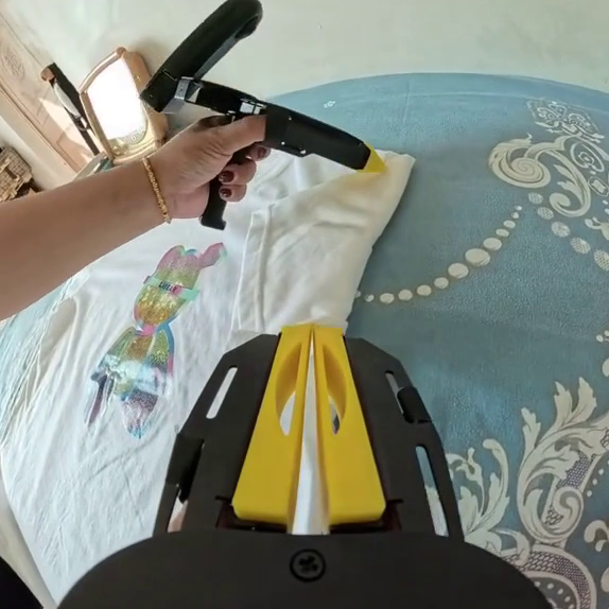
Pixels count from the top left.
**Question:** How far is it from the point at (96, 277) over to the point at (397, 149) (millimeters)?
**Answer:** 586 mm

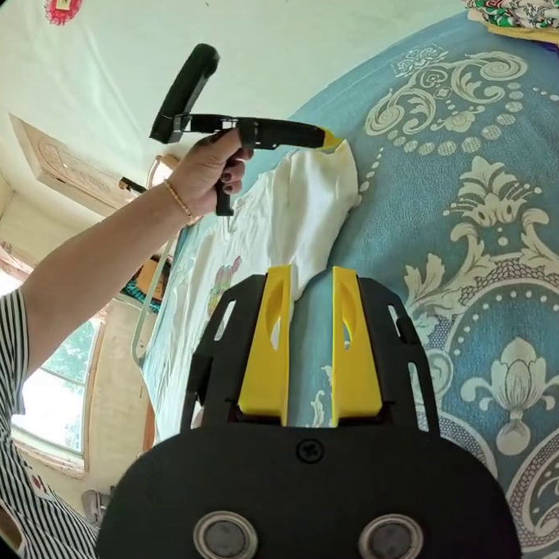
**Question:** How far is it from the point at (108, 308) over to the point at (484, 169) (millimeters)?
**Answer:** 3982 mm

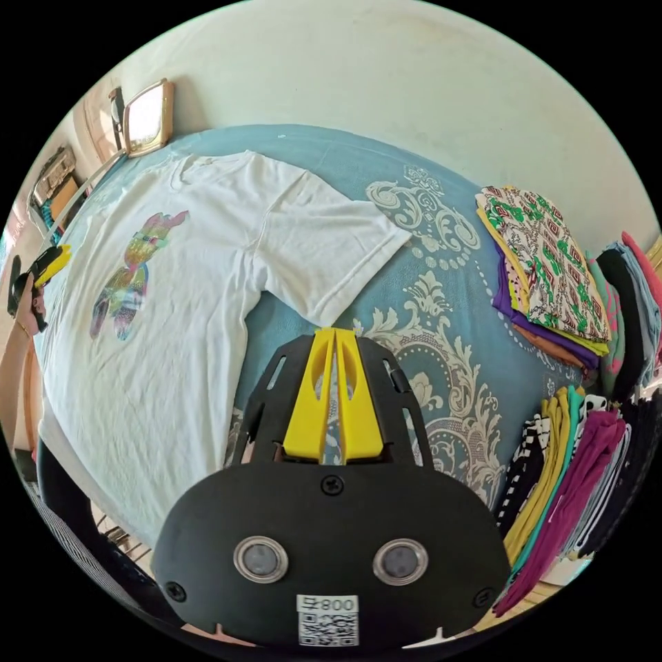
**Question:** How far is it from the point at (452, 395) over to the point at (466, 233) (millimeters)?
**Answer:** 344 mm

